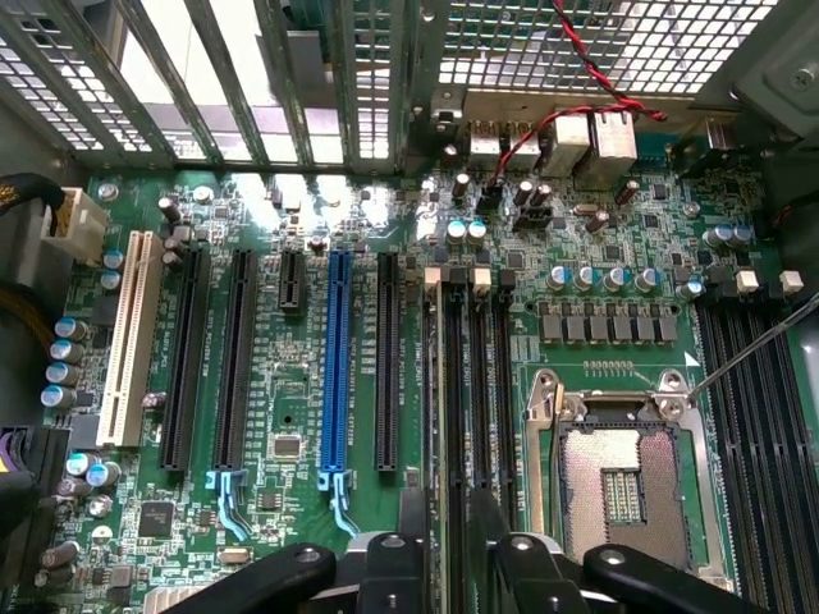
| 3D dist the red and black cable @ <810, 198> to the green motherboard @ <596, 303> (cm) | 10.1 |
